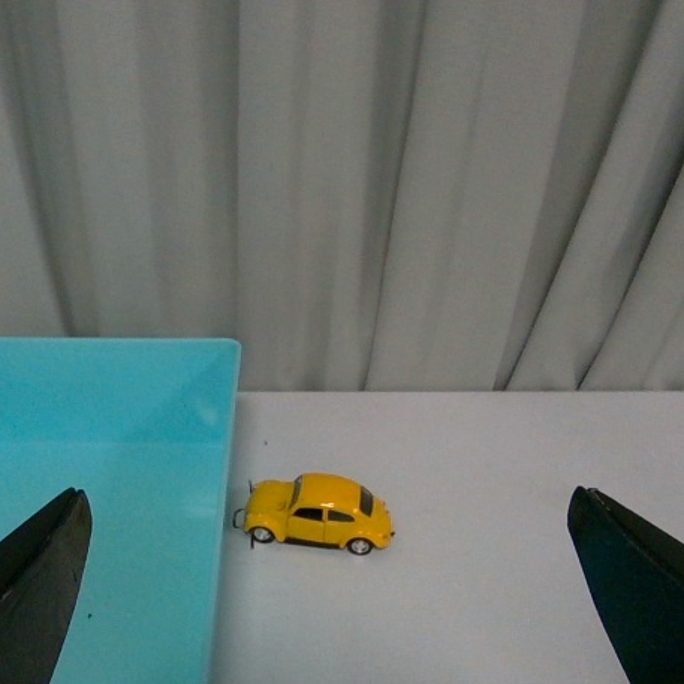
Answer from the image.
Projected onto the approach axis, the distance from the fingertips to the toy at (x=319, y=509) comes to 23.6 cm.
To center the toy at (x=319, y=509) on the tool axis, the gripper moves 2.8 cm right and 22.6 cm down.
